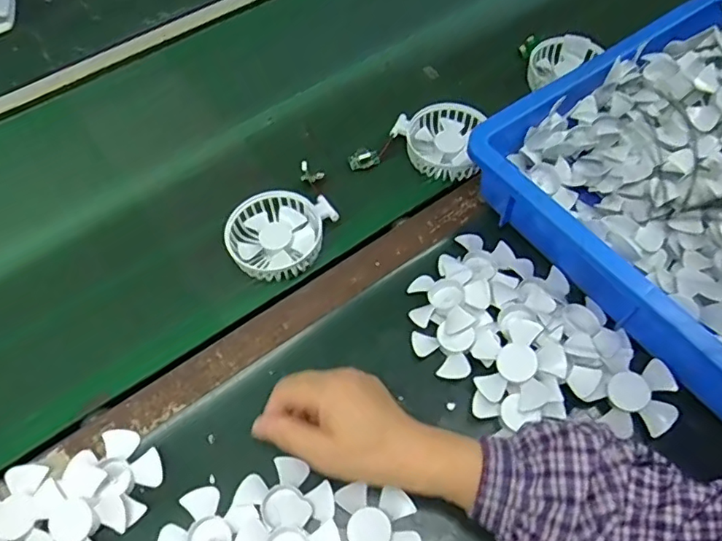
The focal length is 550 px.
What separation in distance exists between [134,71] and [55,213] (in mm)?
253

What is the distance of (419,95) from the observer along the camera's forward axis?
2.245 feet

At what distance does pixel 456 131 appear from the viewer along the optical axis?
613mm

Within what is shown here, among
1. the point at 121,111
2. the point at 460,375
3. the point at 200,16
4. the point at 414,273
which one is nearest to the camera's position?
the point at 460,375

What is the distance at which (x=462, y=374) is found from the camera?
18.41 inches

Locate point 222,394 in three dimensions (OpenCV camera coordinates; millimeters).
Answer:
(-116, 105, 465)

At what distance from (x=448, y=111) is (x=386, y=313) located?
10.28 inches

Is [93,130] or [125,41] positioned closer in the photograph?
[93,130]

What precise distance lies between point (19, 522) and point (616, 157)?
0.592m

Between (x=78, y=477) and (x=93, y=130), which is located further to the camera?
(x=93, y=130)

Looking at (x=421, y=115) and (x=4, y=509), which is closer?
(x=4, y=509)

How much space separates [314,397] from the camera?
0.398m

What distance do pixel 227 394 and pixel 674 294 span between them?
1.270 feet

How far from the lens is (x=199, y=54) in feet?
2.429

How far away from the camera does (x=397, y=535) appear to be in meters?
0.400

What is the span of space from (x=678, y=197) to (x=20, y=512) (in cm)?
58.9

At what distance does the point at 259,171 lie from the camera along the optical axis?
0.613 m

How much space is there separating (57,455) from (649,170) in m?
0.567

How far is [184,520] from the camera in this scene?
16.44 inches

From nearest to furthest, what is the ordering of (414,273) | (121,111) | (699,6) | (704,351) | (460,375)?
(704,351) < (460,375) < (414,273) < (699,6) < (121,111)

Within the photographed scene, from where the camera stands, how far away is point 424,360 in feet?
1.585

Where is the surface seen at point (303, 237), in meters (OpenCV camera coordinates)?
(-0.056, -0.033, 0.542)

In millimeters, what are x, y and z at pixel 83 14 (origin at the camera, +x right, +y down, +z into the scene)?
(-391, -361, 779)
